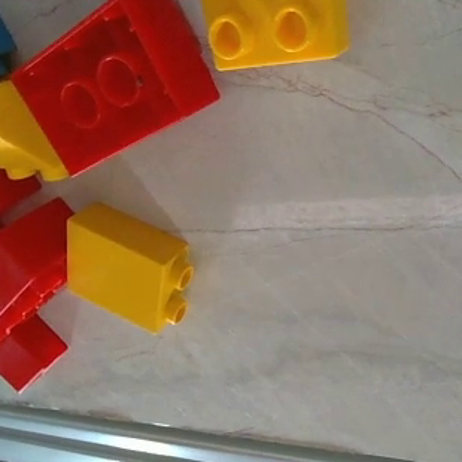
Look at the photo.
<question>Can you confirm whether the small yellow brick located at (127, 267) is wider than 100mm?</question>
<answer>nope</answer>
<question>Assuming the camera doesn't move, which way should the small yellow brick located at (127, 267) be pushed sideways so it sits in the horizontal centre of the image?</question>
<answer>right</answer>
